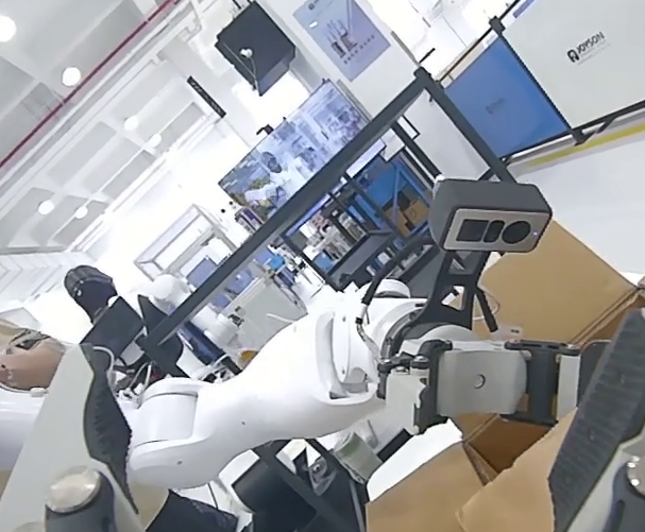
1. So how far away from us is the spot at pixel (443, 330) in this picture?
about 34.2 cm
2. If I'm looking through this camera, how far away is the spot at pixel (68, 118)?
about 603.1 cm
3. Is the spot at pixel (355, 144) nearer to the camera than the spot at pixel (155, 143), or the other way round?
the spot at pixel (355, 144)
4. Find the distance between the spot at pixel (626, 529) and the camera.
about 6.6 cm
